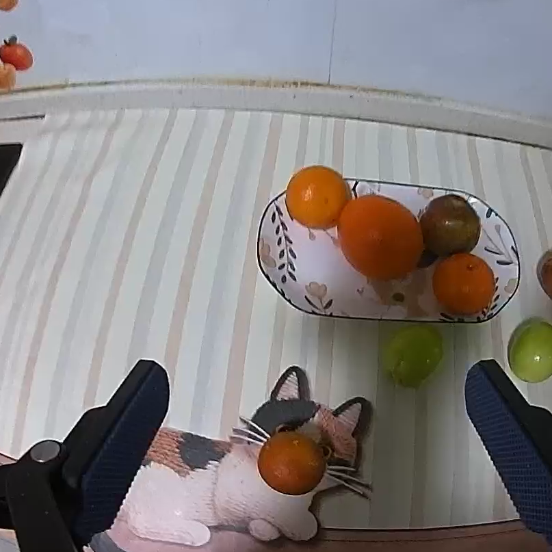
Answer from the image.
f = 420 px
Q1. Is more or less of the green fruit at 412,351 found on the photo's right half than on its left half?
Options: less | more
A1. more

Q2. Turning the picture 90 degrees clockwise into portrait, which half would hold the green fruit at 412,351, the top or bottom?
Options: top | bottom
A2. bottom

